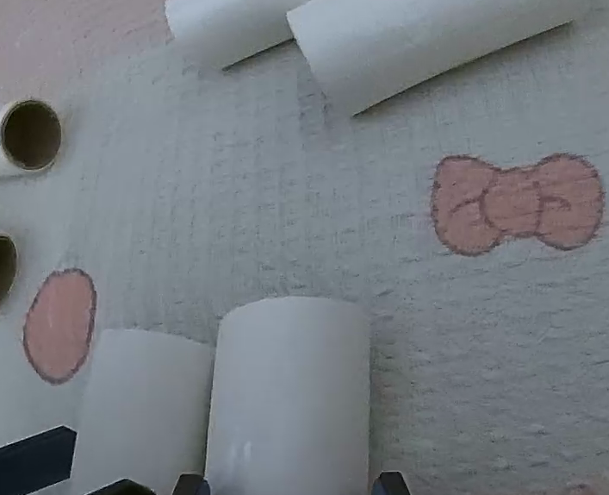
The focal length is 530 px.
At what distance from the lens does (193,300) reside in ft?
0.614

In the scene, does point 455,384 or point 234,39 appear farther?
point 234,39

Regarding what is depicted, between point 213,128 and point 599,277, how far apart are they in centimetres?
16.2

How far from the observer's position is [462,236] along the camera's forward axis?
0.496 ft

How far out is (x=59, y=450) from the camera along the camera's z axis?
0.158 metres

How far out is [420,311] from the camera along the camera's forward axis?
0.148m

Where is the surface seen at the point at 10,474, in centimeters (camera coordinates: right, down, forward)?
(-9.6, 7.0, 14.1)

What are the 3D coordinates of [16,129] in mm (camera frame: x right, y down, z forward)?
(-172, -79, 286)

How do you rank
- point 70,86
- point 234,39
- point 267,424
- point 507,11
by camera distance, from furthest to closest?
1. point 70,86
2. point 234,39
3. point 507,11
4. point 267,424

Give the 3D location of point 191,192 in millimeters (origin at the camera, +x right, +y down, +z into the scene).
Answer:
(-45, -23, 212)

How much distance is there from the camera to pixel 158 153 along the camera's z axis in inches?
9.18

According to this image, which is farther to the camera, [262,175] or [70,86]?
[70,86]

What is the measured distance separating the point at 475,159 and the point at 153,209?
131 millimetres

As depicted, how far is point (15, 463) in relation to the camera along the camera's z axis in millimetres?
144

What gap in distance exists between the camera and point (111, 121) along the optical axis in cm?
26.5

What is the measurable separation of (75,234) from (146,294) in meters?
0.068

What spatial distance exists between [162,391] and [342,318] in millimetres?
57

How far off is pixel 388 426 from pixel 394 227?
0.061 meters

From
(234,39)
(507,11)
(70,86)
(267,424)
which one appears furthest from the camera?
(70,86)

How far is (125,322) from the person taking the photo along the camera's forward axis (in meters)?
0.199

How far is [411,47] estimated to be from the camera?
163mm

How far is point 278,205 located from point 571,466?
4.97 inches
